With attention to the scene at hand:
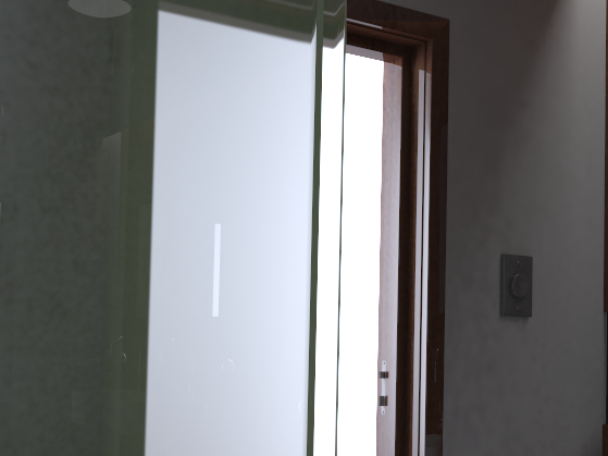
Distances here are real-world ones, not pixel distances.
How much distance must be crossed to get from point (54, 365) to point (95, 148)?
0.85 ft

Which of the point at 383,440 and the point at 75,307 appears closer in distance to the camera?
the point at 75,307

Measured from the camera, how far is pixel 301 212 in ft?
4.28

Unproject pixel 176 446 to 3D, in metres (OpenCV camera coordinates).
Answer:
(-0.16, 0.27, 1.17)

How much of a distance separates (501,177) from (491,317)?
37 centimetres

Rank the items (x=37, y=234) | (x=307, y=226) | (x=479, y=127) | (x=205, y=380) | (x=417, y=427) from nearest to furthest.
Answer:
(x=37, y=234)
(x=205, y=380)
(x=307, y=226)
(x=417, y=427)
(x=479, y=127)

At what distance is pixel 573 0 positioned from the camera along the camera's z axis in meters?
2.80

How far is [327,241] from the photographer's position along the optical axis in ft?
4.35

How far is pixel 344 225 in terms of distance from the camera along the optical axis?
4258 millimetres

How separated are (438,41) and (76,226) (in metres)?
1.57

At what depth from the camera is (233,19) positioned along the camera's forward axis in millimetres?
1270

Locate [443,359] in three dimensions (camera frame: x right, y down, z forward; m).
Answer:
(0.35, 0.33, 2.42)

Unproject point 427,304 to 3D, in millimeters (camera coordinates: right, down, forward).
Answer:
(309, 190, 2403)

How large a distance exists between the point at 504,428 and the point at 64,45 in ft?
5.78

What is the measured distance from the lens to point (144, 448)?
1.15m

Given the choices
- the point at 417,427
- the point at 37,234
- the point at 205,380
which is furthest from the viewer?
the point at 417,427

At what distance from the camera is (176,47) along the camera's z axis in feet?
4.00

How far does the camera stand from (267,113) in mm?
1287

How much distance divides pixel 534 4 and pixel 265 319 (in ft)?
5.75

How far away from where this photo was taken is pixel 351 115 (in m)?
4.33

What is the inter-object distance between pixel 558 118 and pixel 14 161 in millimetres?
1946

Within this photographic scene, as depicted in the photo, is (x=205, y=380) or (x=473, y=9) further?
(x=473, y=9)

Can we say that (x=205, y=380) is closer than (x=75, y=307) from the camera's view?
No
